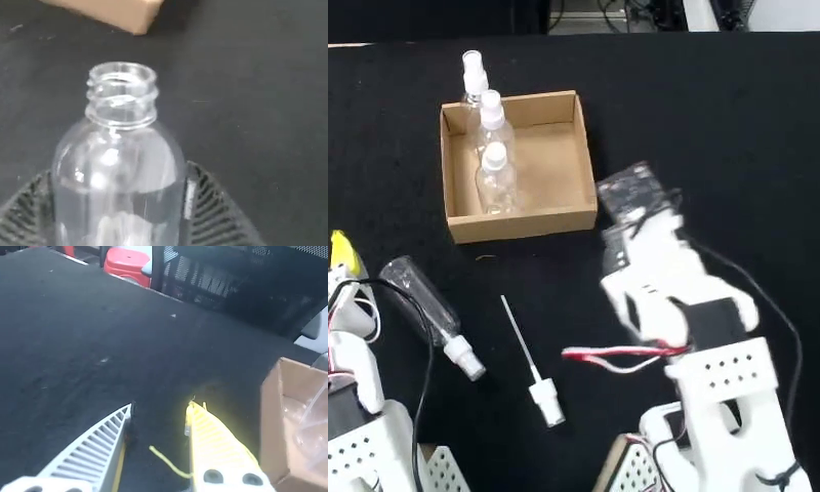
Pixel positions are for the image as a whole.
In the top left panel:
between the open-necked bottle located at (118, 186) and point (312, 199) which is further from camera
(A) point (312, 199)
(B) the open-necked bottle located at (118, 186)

A

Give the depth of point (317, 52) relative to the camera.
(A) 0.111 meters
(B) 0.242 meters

B

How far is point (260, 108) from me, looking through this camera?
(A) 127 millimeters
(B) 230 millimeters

B

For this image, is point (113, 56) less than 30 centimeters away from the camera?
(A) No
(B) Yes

B

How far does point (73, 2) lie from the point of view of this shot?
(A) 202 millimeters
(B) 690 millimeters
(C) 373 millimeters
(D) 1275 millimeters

A

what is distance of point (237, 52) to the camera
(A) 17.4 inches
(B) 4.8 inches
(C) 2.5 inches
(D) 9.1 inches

D

